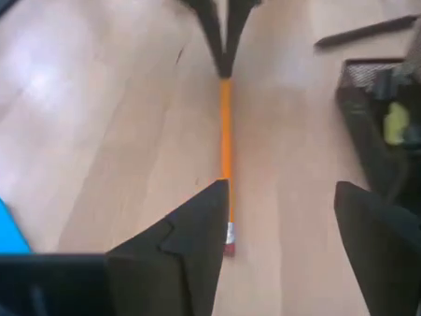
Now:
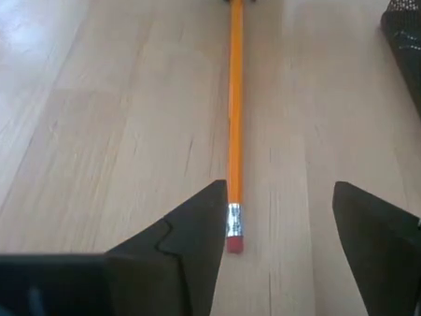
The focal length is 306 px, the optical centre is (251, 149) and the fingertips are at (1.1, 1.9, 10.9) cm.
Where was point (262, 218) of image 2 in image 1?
[248, 234]
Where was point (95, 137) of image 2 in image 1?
[132, 178]
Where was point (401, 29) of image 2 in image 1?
[349, 99]
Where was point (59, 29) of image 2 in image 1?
[103, 104]
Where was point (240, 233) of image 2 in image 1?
[233, 241]
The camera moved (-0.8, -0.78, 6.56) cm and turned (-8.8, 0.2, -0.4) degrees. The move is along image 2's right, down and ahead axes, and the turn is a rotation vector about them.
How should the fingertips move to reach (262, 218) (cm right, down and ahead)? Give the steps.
Match in image 1: (248, 234)
Lens distortion: small
Corrected for the turn = (248, 234) rotated by (8.8, -0.2, 0.4) degrees = (247, 185)
Disparity in y = 185 − 218 = -33 px
Pixels from centre = 185 − 149 = 36 px
Depth = (focal length × move down − pixels from centre × move ahead) / disparity = (306 × (-0.78) − 36 × 6.56) / (-33) = (-238.68 − 236.16) / (-33) = -474.84 / (-33) = 14.4 cm
Right of the camera = (x − centre x) × depth / focal length = (262 − 251) × 14.4 / 306 = 0.5 cm
Down from the camera = (y − centre y) × depth / focal length = (218 − 149) × 14.4 / 306 = 3.2 cm
Offset = (right, down, depth) − fingertips = (0.5, 3.2, 14.4) − (1.1, 1.9, 10.9) = (-0.6, 1.3, 3.5) cm
Would closing now pinch that exact spot? no
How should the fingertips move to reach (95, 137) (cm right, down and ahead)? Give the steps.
Match in image 1: (132, 178)
Lens distortion: small
Corrected for the turn = (132, 178) rotated by (8.8, -0.2, 0.4) degrees = (131, 130)
Disparity in x = 131 − 95 = 36 px
Pixels from centre = 131 − 251 = -120 px
Depth = (focal length × move right − pixels from centre × move ahead) / disparity = (306 × (-0.8) − (-120) × 6.56) / 36 = (-244.8 − (-787.2)) / 36 = 542.4 / 36 = 15.1 cm
Right of the camera = (x − centre x) × depth / focal length = (95 − 251) × 15.1 / 306 = -7.7 cm
Down from the camera = (y − centre y) × depth / focal length = (137 − 149) × 15.1 / 306 = -0.6 cm
Offset = (right, down, depth) − fingertips = (-7.7, -0.6, 15.1) − (1.1, 1.9, 10.9) = (-8.8, -2.5, 4.2) cm
Would closing now pinch that exact spot? no
